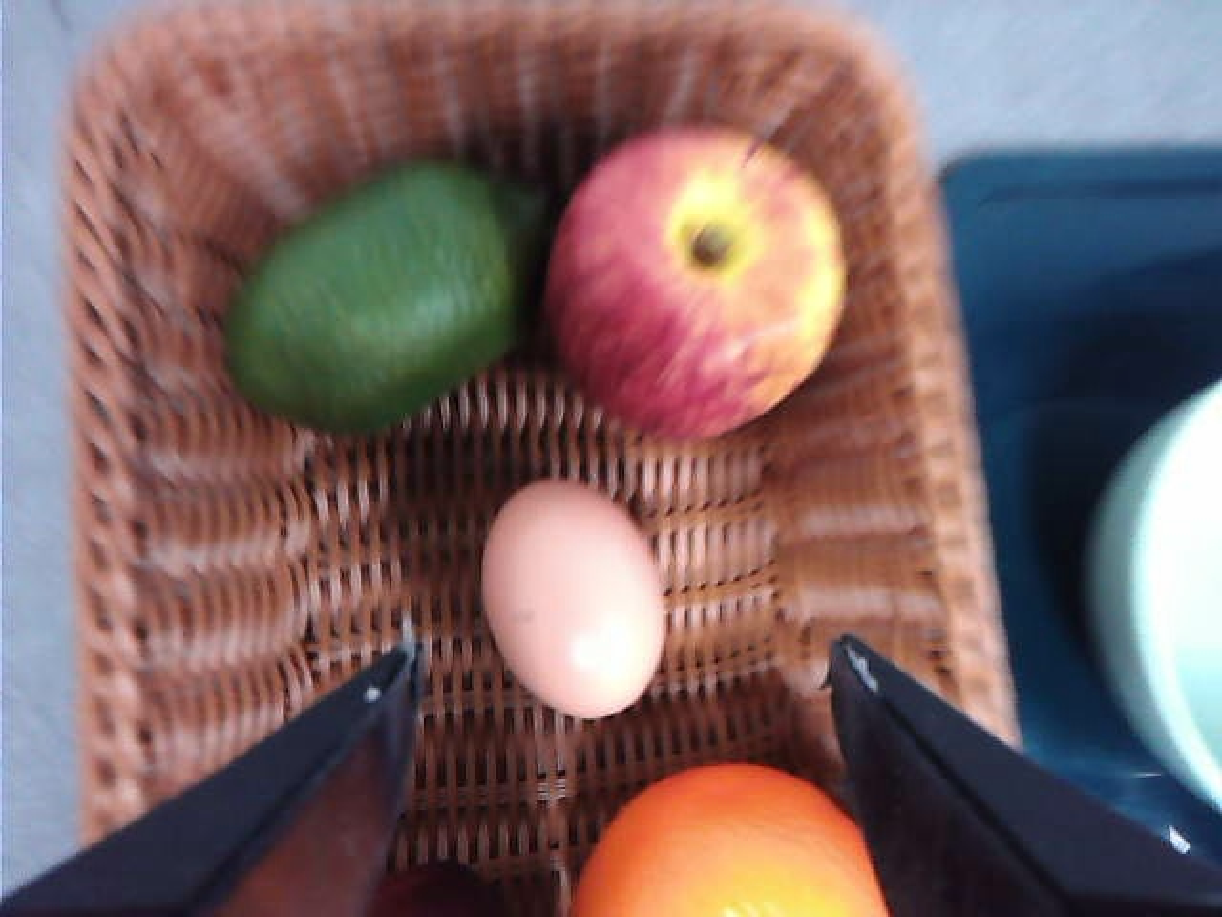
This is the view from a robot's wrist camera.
The span of the green fruit along its longest direction is 8.5 cm.
The width of the green fruit is 5.0 cm.
The true width of the egg is 4.3 cm.
Looking through the camera, the egg is about 20.4 cm away.
The estimated width of the red-yellow apple is 6.8 cm.
